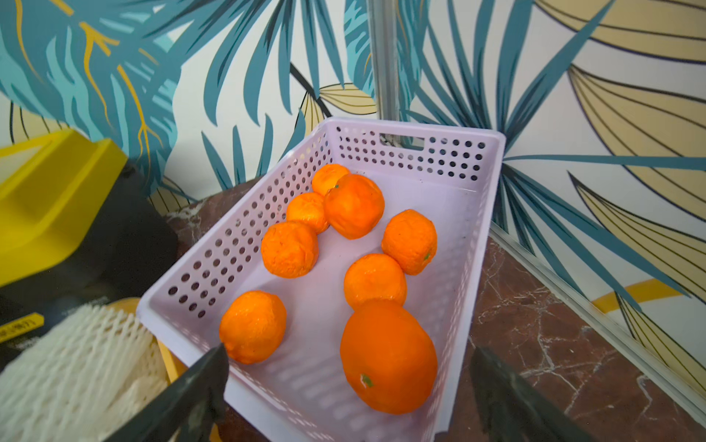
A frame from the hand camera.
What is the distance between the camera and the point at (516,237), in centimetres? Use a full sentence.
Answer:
Looking through the camera, the point at (516,237) is about 34.6cm away.
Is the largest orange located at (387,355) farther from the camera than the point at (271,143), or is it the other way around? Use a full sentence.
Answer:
Checking the largest orange located at (387,355) against the point at (271,143), the farther from the camera turns out to be the point at (271,143).
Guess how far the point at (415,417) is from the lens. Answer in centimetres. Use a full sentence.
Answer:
The distance between the lens and the point at (415,417) is 19.9cm.
